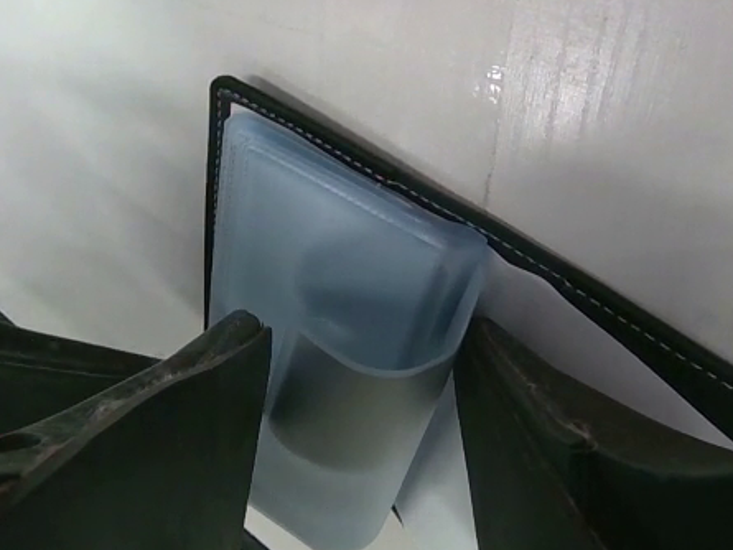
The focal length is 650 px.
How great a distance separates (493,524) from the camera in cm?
10.8

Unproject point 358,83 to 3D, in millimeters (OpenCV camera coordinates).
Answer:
(-2, -44, 145)

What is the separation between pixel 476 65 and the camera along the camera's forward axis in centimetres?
12.4

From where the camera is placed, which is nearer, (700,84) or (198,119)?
(700,84)

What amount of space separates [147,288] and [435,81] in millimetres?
164

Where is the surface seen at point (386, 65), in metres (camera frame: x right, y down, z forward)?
(0.004, -0.046, 0.138)

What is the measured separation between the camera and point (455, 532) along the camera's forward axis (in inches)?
7.17

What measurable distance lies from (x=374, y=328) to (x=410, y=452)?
3.7 cm

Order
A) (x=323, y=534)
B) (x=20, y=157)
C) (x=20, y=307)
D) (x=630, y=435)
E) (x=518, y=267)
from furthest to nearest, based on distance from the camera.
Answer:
1. (x=20, y=307)
2. (x=20, y=157)
3. (x=323, y=534)
4. (x=518, y=267)
5. (x=630, y=435)

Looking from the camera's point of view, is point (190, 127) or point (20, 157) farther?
point (20, 157)

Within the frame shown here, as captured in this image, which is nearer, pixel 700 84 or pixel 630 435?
pixel 630 435

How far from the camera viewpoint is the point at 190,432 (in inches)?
3.49

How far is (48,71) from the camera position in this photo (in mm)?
238

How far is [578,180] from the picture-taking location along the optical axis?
0.12 m

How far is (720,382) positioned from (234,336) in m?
0.09

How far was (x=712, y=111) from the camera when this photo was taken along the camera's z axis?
0.331 ft

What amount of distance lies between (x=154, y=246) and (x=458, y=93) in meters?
0.15

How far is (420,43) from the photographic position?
0.428 feet

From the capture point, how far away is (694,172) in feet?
0.35

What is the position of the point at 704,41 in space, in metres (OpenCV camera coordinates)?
(0.052, -0.036, 0.097)

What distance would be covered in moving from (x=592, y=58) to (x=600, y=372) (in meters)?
0.06

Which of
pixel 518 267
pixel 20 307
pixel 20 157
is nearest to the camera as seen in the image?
pixel 518 267

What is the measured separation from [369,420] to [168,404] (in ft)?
0.24
